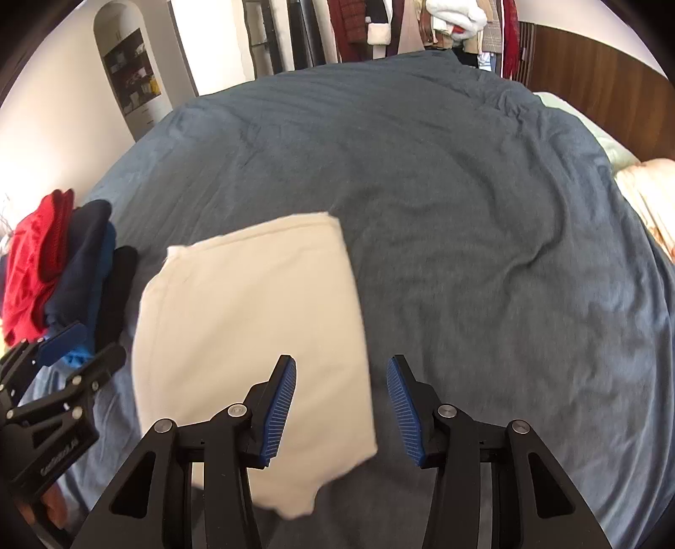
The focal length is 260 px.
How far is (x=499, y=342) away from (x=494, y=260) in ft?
0.292

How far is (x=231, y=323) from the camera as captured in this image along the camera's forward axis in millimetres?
188

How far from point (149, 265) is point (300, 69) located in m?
1.557

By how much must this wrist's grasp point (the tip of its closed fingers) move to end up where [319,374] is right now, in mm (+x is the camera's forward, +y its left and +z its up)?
(44, 15, -21)

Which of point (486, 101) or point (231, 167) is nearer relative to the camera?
point (231, 167)

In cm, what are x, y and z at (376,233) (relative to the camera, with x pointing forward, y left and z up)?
(25.8, -3.7, 5.8)

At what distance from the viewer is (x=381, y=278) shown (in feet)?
0.752

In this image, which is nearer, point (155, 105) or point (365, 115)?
point (365, 115)

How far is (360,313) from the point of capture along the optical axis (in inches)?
7.69

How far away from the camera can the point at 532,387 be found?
0.157 meters

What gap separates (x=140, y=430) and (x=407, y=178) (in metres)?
0.414

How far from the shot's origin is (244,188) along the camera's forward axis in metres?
0.331

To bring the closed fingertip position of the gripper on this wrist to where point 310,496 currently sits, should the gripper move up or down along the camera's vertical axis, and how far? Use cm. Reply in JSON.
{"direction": "down", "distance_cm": 8.4}

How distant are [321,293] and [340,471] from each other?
127 millimetres

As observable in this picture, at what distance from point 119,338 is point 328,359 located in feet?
0.851

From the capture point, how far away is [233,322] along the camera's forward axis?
0.188 m

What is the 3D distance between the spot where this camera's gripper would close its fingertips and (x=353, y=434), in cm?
5.8

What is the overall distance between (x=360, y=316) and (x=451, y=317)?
0.078 m

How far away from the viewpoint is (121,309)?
0.246 meters

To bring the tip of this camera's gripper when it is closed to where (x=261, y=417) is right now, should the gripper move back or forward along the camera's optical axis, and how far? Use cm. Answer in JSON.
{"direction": "back", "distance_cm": 5.8}

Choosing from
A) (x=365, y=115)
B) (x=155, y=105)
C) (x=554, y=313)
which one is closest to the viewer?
(x=554, y=313)

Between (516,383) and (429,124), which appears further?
(429,124)

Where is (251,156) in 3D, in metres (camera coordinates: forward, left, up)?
(0.388, 0.151, 0.232)

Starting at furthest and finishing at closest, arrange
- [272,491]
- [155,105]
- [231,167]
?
[155,105] > [231,167] > [272,491]

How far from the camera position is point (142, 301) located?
0.204 m

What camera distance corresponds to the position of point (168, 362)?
170 millimetres

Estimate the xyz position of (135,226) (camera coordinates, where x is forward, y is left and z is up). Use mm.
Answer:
(337, 352, 112)
